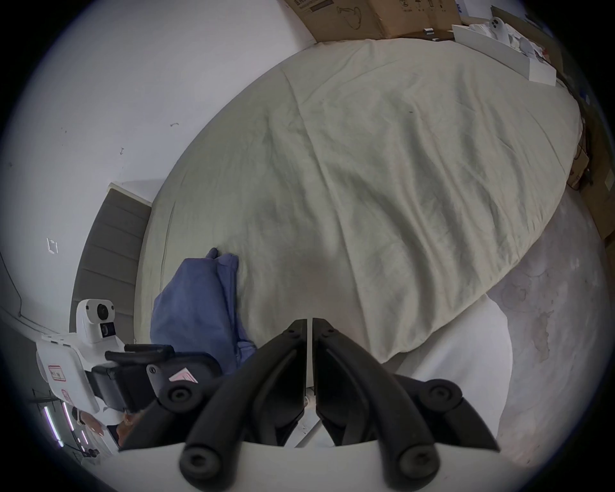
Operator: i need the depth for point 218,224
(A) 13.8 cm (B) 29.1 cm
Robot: (B) 29.1 cm
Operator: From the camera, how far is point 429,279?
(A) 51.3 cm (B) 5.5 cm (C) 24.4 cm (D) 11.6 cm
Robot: (D) 11.6 cm
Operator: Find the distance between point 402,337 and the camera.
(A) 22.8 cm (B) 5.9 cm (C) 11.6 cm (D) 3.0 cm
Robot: (C) 11.6 cm
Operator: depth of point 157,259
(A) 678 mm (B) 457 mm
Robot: (B) 457 mm
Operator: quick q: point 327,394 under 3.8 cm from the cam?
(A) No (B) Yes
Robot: (A) No
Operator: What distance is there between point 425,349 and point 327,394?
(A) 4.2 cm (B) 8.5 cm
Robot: (B) 8.5 cm
